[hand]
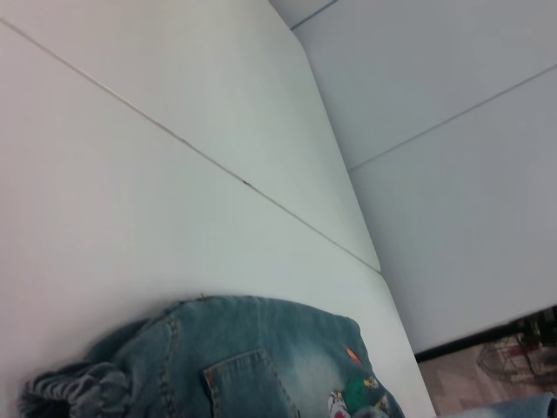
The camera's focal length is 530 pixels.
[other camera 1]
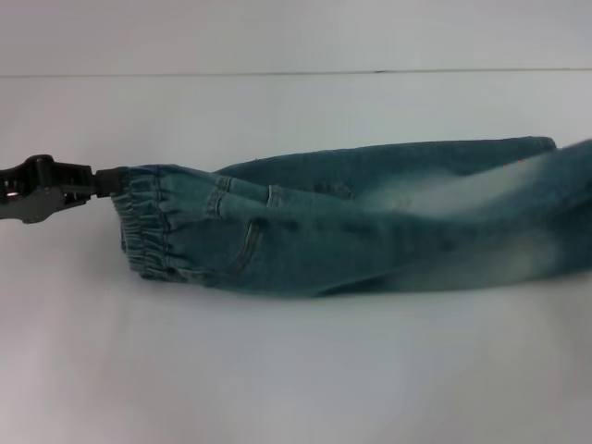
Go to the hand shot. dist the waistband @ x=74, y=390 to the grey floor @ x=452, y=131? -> around 36.4 inches
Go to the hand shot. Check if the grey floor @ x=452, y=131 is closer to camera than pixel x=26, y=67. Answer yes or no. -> no
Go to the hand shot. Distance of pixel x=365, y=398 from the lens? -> around 23.0 inches
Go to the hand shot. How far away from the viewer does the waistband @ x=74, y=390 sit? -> around 9.7 inches
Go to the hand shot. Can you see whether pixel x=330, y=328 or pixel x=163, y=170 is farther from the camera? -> pixel x=330, y=328
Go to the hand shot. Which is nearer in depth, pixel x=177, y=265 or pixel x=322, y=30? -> pixel x=177, y=265
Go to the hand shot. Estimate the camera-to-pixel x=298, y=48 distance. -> around 48.5 inches
